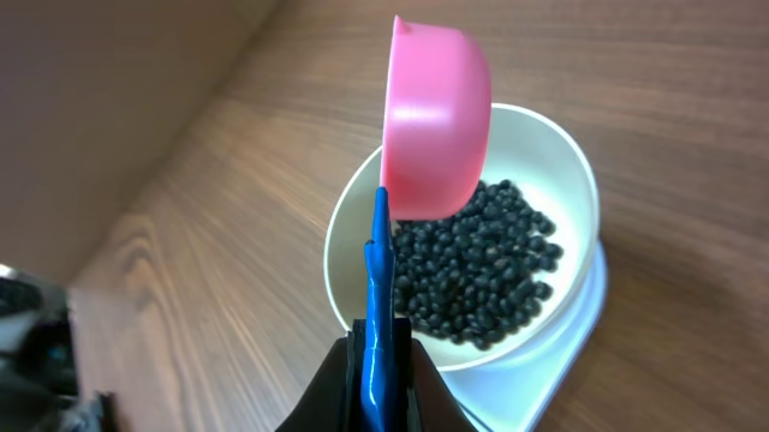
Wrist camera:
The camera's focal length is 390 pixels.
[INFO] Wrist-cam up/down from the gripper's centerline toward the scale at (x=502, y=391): down
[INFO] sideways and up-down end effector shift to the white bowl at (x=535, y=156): 9.5 centimetres to the right / 0.4 centimetres up
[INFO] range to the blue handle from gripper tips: 2.4 centimetres
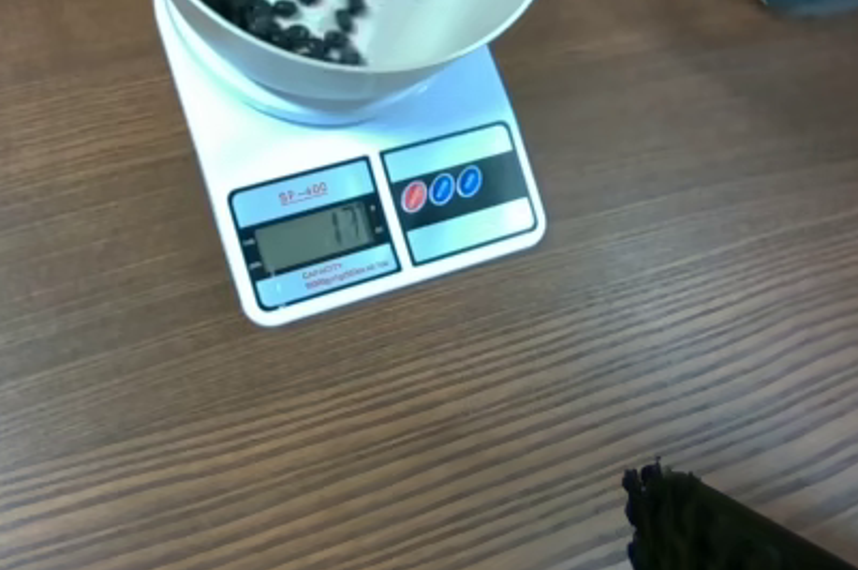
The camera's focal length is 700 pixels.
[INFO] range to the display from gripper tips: 22.3 centimetres
